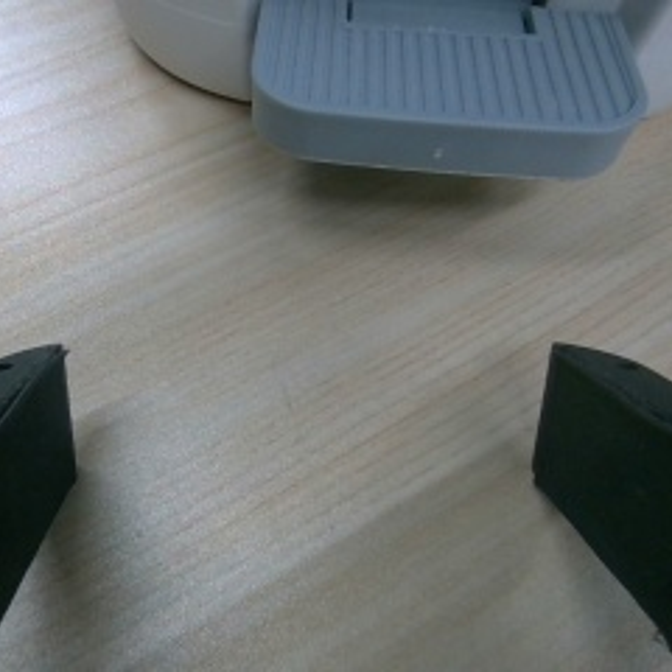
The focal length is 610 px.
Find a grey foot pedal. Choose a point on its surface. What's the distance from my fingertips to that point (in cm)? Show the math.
Where the fingertips would meet: pixel (309, 376), depth: about 11.4 cm
Grey foot pedal: pixel (483, 88), depth: about 10.2 cm
Forward = object depth - fingertip depth = 10.2 - 11.4 = -1.2 cm
Right of the fingertips: about 2.8 cm
Down from the fingertips: about -4.9 cm
Distance = sqrt(forward^2 + right^2 + down^2) = sqrt((-1.2)^2 + 2.8^2 + (-4.9)^2) = 5.8 cm
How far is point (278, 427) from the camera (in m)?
0.11
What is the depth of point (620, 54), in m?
0.11
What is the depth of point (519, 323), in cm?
12.7
